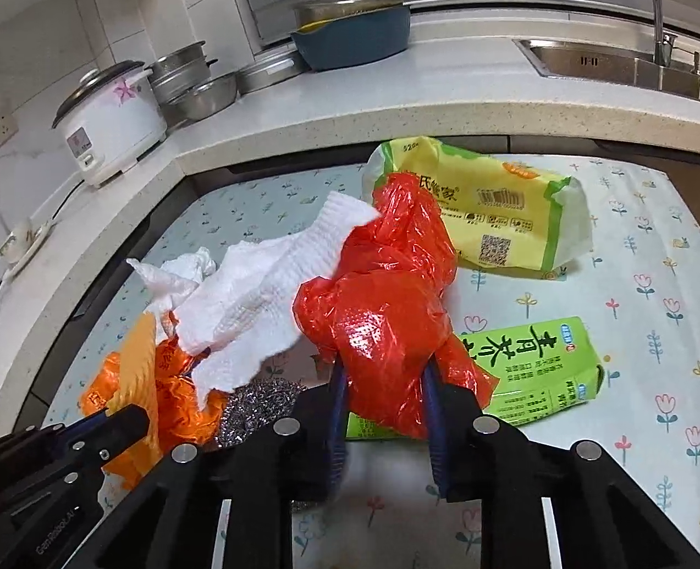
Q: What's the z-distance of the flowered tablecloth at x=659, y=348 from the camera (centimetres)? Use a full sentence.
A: The flowered tablecloth at x=659, y=348 is at a depth of 14.5 centimeters.
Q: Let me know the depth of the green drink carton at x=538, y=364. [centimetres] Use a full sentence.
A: The distance between the lens and the green drink carton at x=538, y=364 is 15.6 centimeters.
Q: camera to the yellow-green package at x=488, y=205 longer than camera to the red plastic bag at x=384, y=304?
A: yes
